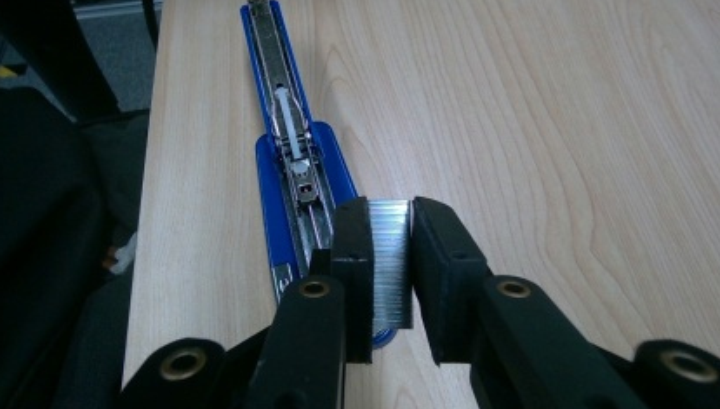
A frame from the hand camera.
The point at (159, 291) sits 0.200 m from the camera.
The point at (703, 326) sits 0.188 m from the camera.
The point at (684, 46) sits 0.267 m from the camera.
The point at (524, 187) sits 0.223 m from the camera.
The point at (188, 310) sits 0.195 m from the camera.
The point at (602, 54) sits 0.265 m from the camera.
